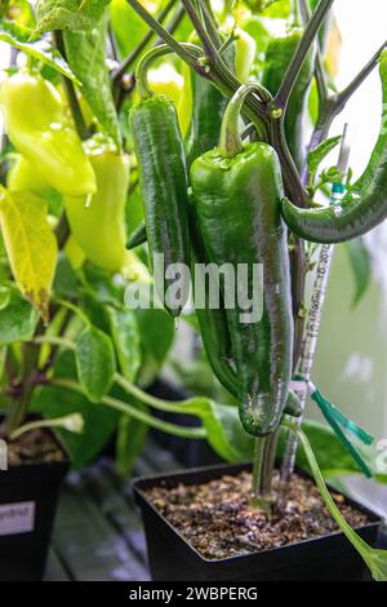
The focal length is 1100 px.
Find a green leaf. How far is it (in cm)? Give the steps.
Position in the image: (94, 75)
Edges: (81, 32), (119, 147)
Size in pixels = √((119 − 81)² + (147 − 32)²) = 121 px
Actual size ≈ 6.6 cm
Depth = focal length × actual size / size in pixels = 1100 × 6.6 / 121 = 60.0 cm
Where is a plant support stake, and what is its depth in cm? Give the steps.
Position in the image: (315, 315)
Edges: (284, 481), (346, 124)
Size in pixels = √((346 − 284)² + (481 − 124)²) = 362 px
Actual size ≈ 19.2 cm
Depth = focal length × actual size / size in pixels = 1100 × 19.2 / 362 = 58.3 cm
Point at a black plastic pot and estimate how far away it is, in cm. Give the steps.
Position in the image: (247, 566)
Edges: (146, 527), (365, 568)
Size in pixels = √((365 − 146)² + (568 − 527)²) = 223 px
Actual size ≈ 11.8 cm
Depth = focal length × actual size / size in pixels = 1100 × 11.8 / 223 = 58.2 cm
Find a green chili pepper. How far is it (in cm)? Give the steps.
Position in the image: (250, 242)
Edges: (235, 94), (271, 430)
Size in pixels = √((271 − 235)² + (430 − 94)²) = 338 px
Actual size ≈ 15.1 cm
Depth = focal length × actual size / size in pixels = 1100 × 15.1 / 338 = 49.1 cm
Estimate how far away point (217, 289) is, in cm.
51.1
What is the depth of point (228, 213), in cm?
48.4
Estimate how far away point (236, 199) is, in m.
0.480
